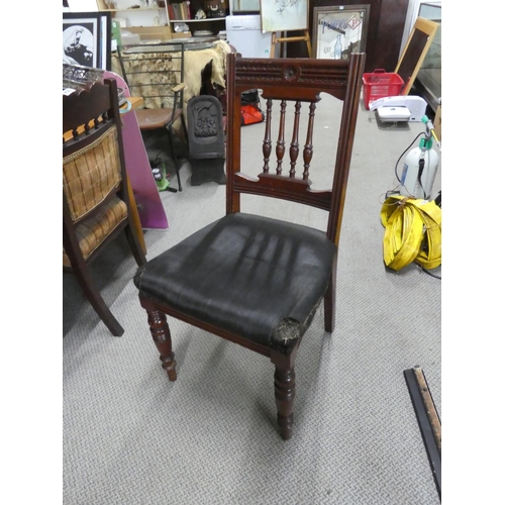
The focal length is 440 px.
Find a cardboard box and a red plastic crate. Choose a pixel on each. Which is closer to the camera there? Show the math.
Cardboard box: pixel (437, 122), depth: about 295.2 cm
Red plastic crate: pixel (380, 86), depth: about 389.7 cm
Depths: 295.2 < 389.7
Answer: cardboard box
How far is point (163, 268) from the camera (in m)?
1.499
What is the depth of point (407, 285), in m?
2.077
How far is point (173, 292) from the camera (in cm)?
145.4
